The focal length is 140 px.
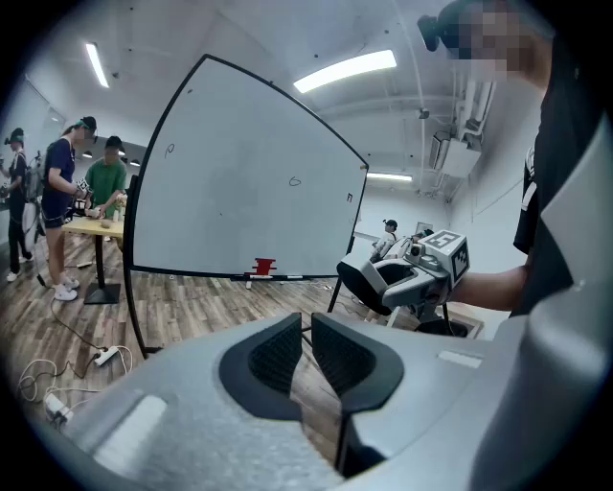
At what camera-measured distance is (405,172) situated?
3.317m

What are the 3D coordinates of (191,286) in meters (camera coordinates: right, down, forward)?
(-1.735, 0.624, 1.771)

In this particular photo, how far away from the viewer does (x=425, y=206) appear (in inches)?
145.29

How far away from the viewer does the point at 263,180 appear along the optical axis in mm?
624

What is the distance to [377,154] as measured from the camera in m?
3.284

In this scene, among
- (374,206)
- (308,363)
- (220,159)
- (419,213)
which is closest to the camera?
(220,159)

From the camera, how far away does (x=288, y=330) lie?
0.303 ft

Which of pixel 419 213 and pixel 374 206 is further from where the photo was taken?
pixel 374 206

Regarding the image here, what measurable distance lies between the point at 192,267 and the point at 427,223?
17.439 feet

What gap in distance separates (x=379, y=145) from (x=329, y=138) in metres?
3.236

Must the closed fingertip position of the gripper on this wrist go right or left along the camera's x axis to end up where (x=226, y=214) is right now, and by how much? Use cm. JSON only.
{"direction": "left", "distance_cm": 35.2}

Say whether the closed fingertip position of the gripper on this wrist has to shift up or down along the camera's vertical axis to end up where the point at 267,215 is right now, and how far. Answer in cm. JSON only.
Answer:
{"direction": "up", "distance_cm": 19.5}

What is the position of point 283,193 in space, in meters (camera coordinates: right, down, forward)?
(-0.120, -0.260, 0.705)

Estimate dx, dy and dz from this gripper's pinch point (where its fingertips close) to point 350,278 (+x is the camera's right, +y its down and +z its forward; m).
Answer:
(0.054, -0.004, 0.093)

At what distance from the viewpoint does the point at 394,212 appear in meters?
4.229

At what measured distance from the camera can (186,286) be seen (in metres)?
1.716

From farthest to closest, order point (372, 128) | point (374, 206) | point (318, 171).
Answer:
point (374, 206)
point (372, 128)
point (318, 171)

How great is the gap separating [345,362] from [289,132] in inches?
33.76

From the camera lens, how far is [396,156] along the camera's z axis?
3058mm

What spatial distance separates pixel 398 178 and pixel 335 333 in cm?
432.2

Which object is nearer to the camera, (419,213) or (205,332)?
(205,332)

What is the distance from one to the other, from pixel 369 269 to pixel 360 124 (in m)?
3.726

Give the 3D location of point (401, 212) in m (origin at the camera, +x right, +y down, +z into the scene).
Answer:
(3.011, -1.026, 4.098)

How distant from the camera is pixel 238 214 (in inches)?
23.39

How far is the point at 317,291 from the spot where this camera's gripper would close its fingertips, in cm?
312.0

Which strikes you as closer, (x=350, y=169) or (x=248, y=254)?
(x=248, y=254)

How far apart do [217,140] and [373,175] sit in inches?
166.62
